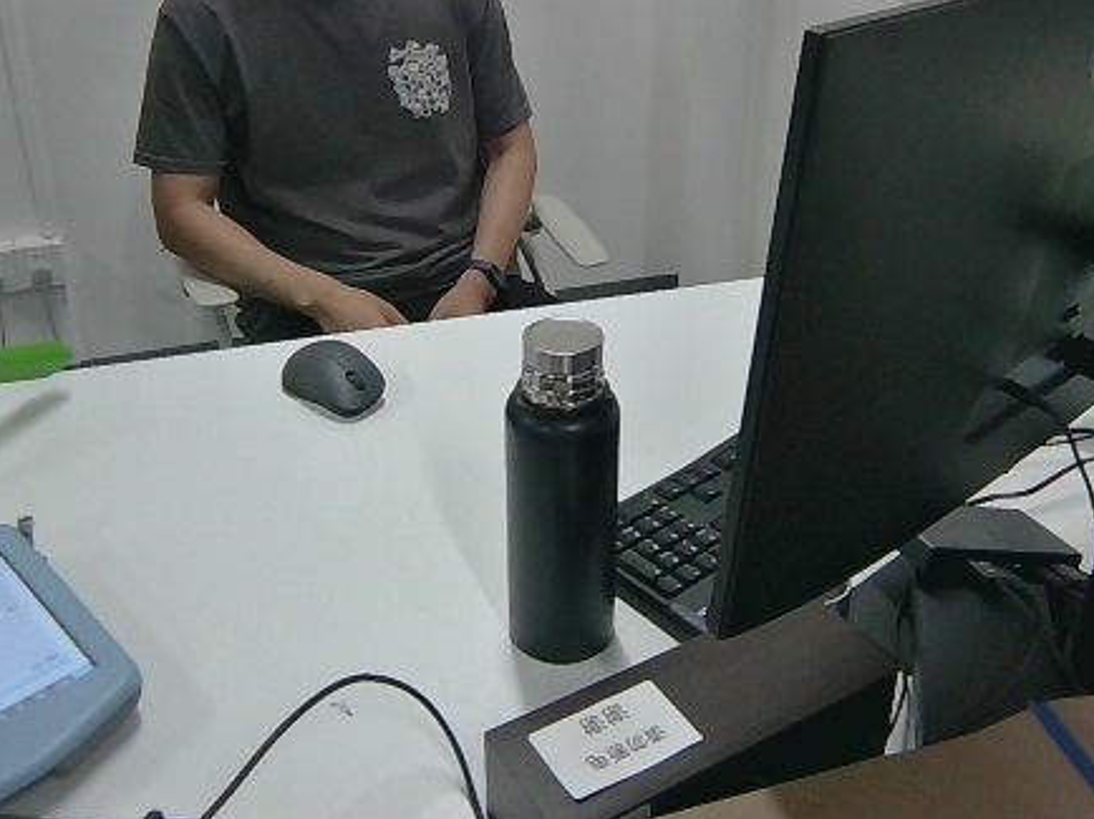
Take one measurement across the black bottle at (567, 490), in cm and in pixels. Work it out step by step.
True size: about 6.6 cm
Opposite edges: (507, 490), (616, 490)
Size in the image = 616 - 507 = 109 px
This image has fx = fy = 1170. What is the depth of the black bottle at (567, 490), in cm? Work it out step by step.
Distance from the camera = focal length * true size / size in the image = 1170 * 6.6 / 109 = 70.8 cm
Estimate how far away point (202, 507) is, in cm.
89.7
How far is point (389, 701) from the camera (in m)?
0.72
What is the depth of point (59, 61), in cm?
211.2
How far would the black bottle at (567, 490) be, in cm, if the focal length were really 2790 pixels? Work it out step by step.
Distance from the camera = focal length * true size / size in the image = 2790 * 6.6 / 109 = 168.9 cm
